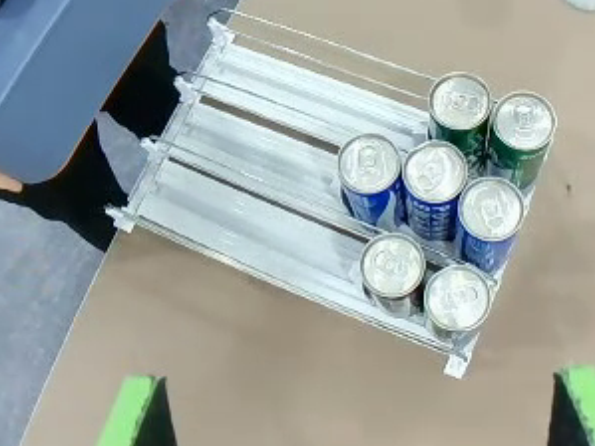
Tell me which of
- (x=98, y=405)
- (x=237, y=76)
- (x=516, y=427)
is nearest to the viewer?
(x=516, y=427)

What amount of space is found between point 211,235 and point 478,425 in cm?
31.4

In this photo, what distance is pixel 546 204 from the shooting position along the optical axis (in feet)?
2.189

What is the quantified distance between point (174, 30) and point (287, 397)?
142.1 centimetres

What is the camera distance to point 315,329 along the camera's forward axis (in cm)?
67.6

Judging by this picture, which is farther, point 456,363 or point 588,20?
point 588,20

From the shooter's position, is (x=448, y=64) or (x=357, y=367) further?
(x=448, y=64)

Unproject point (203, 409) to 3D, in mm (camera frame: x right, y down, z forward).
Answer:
(-92, 180, 675)

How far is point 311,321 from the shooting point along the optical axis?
2.225 ft

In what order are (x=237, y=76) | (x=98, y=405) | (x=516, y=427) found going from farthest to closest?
(x=237, y=76)
(x=98, y=405)
(x=516, y=427)

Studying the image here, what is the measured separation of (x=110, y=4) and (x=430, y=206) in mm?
289

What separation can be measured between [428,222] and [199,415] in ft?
0.951

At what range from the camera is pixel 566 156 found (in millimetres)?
675

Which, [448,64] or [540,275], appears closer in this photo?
[540,275]

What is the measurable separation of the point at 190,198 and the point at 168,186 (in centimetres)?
2.8

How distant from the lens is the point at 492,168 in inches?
23.97

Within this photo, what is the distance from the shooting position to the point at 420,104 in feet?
2.346

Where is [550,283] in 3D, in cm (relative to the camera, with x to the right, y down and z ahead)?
(23.7, 6.0, 64.6)

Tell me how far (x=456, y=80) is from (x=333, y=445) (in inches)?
13.63

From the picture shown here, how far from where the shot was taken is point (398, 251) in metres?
0.554

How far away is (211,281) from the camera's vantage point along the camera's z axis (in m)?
0.706

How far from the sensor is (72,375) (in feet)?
2.318

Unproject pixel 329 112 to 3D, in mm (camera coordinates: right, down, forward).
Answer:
(32, -112, 724)
